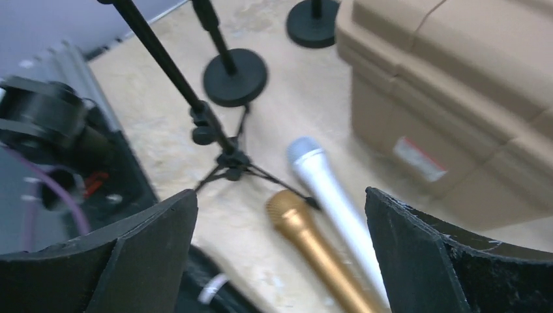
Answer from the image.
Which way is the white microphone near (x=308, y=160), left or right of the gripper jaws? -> Right.
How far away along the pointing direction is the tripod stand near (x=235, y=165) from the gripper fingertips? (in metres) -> 0.144 metres.
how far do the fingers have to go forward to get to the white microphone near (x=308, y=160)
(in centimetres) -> 15.0 centimetres.
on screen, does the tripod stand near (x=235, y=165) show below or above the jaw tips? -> Above.
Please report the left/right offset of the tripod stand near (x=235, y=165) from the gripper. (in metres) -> 0.053 metres to the left.
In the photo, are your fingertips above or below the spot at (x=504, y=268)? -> Above.
